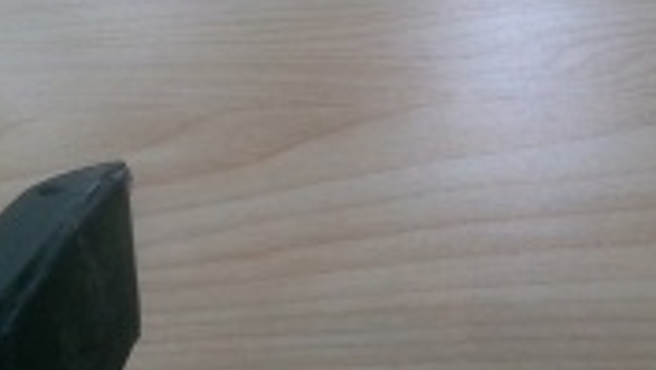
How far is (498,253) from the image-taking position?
170 millimetres

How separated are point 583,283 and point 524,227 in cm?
1.9

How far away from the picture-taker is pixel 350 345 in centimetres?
15.7

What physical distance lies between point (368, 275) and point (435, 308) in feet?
0.055

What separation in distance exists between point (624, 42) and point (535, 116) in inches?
1.66

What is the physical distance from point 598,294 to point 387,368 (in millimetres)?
45

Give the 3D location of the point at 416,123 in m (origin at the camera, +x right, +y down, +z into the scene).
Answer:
(0.023, -0.016, 0.206)

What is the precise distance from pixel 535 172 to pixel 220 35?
11.1 cm

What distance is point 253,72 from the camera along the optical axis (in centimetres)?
23.2

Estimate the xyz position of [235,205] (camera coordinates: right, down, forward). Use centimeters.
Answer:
(-2.2, 0.5, 19.1)

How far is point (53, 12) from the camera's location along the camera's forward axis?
0.893ft

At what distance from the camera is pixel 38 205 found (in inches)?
3.45

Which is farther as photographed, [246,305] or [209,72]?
[209,72]

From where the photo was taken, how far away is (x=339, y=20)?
9.73 inches

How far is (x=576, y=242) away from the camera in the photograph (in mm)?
170

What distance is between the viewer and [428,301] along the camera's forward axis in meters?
0.163

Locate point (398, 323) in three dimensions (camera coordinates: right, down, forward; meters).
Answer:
(0.014, 0.028, 0.160)

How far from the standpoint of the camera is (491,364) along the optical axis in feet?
0.492

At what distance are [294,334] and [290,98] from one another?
80 mm
